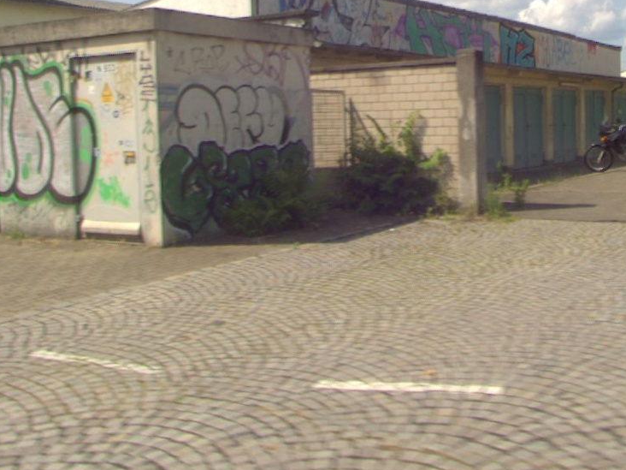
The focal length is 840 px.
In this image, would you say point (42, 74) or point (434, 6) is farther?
point (434, 6)

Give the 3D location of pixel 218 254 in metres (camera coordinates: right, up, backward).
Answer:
(-1.02, -0.20, -9.55)

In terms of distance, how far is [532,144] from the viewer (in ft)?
71.1

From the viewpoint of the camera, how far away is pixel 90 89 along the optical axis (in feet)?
34.9

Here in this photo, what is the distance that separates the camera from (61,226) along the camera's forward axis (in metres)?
11.1

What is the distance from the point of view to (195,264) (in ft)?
29.5

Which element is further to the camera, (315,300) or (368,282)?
(368,282)

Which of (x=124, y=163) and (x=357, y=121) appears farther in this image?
(x=357, y=121)

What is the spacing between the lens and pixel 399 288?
25.0ft

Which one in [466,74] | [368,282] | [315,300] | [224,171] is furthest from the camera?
[466,74]

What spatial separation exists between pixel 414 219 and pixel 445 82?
6.65 ft

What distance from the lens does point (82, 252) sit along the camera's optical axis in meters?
10.0

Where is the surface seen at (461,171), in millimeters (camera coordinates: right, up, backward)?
(2159, 885, -12006)

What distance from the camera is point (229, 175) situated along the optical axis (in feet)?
35.8

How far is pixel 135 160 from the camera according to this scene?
33.8 feet

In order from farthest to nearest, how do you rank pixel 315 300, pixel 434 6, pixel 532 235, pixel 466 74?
pixel 434 6 > pixel 466 74 > pixel 532 235 > pixel 315 300

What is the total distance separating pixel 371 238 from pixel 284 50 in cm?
303

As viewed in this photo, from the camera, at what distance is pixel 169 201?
1014 cm

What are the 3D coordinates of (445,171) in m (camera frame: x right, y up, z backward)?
(1.96, 0.90, -12.21)

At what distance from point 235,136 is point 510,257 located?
407cm

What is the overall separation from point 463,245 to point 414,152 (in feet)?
10.4

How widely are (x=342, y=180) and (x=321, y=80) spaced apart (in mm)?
1671

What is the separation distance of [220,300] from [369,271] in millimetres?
1694
